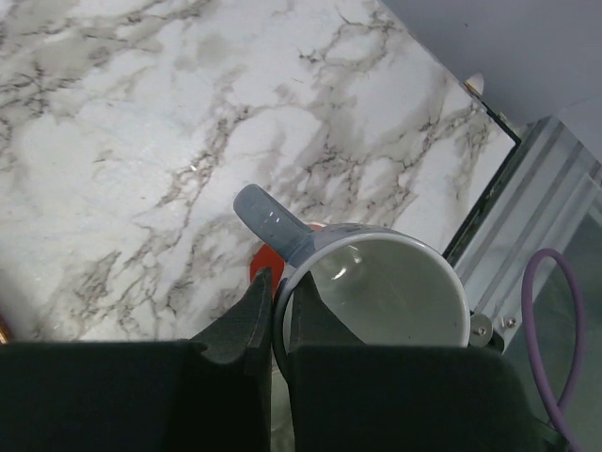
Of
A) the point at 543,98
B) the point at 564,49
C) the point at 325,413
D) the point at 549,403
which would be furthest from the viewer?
the point at 543,98

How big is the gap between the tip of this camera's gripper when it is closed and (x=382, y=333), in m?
0.051

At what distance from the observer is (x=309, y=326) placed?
0.286 feet

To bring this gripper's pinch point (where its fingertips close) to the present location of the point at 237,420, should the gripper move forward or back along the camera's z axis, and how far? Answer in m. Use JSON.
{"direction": "back", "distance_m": 0.090}

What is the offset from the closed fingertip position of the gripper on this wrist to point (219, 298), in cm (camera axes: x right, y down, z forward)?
(-5.6, 3.2, 12.6)

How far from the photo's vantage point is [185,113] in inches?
10.72

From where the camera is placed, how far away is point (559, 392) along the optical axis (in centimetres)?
35.4

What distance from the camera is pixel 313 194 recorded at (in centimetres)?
29.7

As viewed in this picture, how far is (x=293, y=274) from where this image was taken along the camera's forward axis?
0.119 meters

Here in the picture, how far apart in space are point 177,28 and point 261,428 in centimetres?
28.8

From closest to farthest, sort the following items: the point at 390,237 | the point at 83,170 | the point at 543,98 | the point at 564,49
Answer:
the point at 390,237 < the point at 83,170 < the point at 564,49 < the point at 543,98

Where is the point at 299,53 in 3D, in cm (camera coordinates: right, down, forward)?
(-0.4, -14.4, 29.7)

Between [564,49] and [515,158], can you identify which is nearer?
[564,49]

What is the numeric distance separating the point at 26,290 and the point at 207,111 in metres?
0.174

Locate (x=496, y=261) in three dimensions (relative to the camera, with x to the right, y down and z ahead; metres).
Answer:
(0.179, 0.029, 0.342)

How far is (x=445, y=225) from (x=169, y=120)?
245 mm

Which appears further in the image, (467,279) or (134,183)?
(467,279)

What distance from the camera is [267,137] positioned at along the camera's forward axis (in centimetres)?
28.8

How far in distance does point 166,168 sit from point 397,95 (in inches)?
7.95

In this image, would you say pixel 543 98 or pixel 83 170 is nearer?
pixel 83 170

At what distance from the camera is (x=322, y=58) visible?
0.303m

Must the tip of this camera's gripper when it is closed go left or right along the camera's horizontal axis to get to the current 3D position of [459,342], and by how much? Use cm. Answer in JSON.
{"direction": "right", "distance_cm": 6.2}

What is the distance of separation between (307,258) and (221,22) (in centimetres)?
24.3

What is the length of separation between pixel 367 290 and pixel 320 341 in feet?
0.334

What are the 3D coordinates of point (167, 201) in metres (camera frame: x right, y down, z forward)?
(-0.099, -0.021, 0.267)

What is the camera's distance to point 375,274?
0.173 m

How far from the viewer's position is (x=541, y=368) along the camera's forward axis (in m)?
0.238
